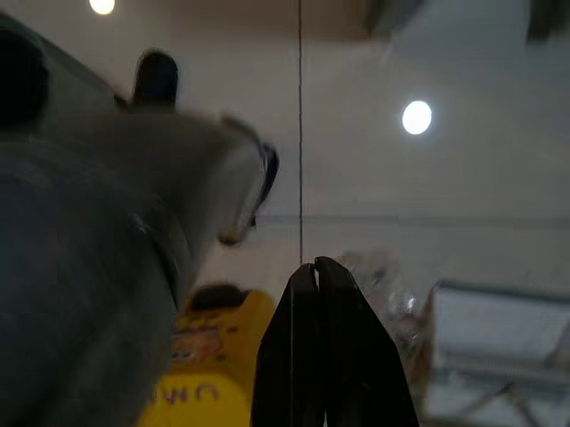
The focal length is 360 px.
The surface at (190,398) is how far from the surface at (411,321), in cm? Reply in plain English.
Straight-line distance, the surface at (411,321) to the surface at (190,398): 38 centimetres.
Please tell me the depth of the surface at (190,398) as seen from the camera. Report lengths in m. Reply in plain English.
From the lens, the surface at (190,398) is about 0.43 metres away.
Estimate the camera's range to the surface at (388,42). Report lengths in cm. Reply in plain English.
Seen from the camera, the surface at (388,42) lies at a depth of 55 centimetres.
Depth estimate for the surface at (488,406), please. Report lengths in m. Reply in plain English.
From the viewpoint of this photo, the surface at (488,406) is 0.56 metres away.
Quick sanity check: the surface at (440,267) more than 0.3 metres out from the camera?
Yes
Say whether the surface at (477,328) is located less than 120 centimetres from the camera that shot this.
Yes
